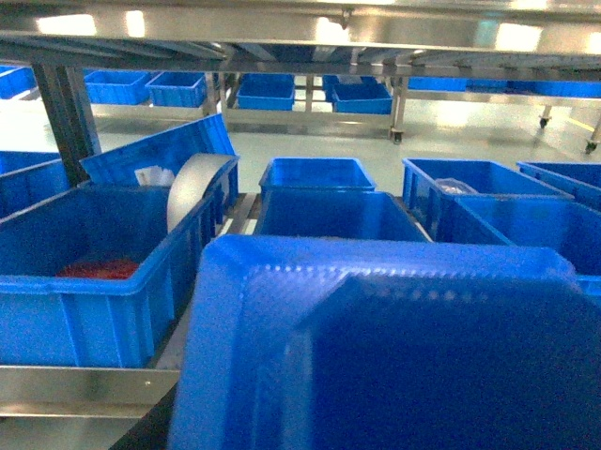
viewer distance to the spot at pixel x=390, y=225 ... 36.8 inches
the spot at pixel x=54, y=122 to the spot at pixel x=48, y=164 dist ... 5.1 inches
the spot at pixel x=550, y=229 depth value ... 39.2 inches
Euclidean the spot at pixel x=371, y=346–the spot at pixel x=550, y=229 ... 42.0 inches
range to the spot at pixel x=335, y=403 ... 4.6 inches
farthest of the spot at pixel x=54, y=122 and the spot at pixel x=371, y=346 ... The spot at pixel x=54, y=122
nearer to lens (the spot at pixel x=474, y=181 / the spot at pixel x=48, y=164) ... The spot at pixel x=48, y=164
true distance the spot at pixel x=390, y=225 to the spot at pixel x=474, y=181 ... 26.9 inches
